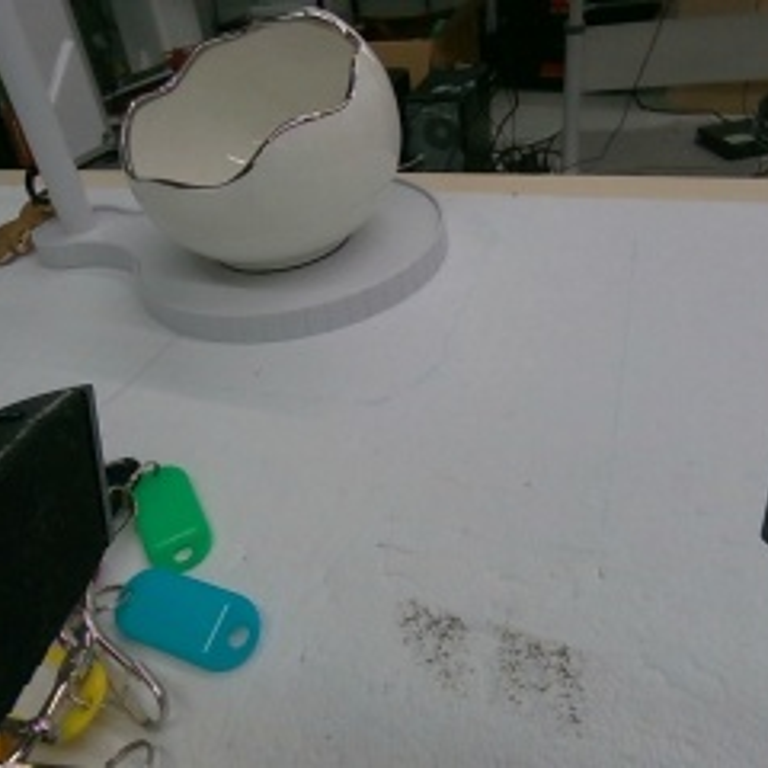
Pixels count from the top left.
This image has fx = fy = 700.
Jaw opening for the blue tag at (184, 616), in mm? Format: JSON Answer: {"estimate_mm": 20}
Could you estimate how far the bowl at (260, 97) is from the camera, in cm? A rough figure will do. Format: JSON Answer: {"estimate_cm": 37}
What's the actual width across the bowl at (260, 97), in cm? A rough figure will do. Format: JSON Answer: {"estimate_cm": 12}
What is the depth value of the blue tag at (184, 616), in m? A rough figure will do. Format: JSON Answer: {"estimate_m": 0.20}
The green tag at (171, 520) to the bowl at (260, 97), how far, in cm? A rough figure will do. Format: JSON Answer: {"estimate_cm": 24}
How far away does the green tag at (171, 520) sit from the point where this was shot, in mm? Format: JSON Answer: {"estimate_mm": 228}
